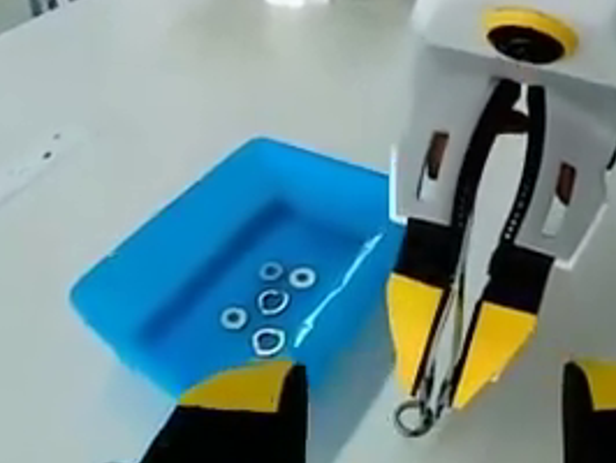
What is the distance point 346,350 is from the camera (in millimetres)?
258

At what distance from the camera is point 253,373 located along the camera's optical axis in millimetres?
111

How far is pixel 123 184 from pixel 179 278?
0.453 feet

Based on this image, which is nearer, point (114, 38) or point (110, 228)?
point (110, 228)

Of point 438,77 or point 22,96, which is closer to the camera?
point 438,77

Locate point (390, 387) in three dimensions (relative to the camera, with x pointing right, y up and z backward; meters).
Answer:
(0.038, -0.080, -0.238)

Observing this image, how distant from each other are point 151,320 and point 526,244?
213mm

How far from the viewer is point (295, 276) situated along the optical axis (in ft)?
0.970

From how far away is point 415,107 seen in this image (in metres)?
0.175

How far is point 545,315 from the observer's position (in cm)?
25.2

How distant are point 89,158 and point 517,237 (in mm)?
391

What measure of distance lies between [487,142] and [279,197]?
0.609ft

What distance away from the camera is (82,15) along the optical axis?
0.819 metres

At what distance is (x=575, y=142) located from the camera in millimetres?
150

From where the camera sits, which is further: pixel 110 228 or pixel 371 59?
pixel 371 59

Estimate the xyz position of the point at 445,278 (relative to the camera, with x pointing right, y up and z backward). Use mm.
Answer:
(49, -18, -171)

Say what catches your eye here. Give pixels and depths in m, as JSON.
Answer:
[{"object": "blue container", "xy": [318, 209], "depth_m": 0.323}]

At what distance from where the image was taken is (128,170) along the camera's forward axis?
405mm
